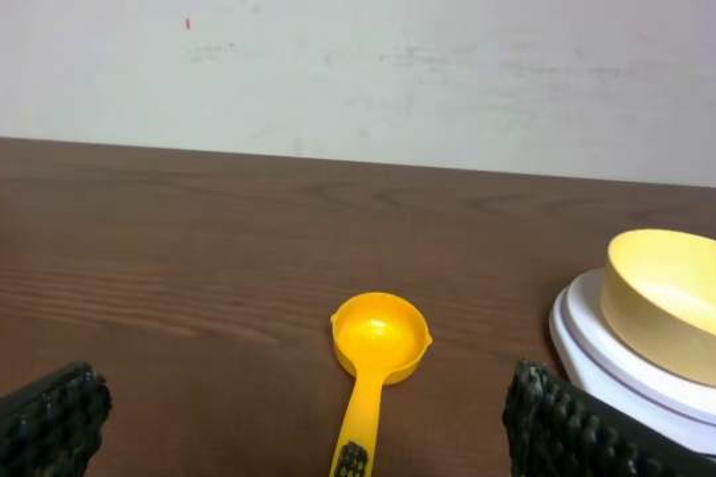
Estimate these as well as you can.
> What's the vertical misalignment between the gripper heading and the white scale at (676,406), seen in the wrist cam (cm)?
Down by 12.7cm
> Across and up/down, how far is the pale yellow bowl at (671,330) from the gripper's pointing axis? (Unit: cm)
Right by 20.7cm / down by 8.3cm
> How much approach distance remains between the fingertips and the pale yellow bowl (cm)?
12.6cm
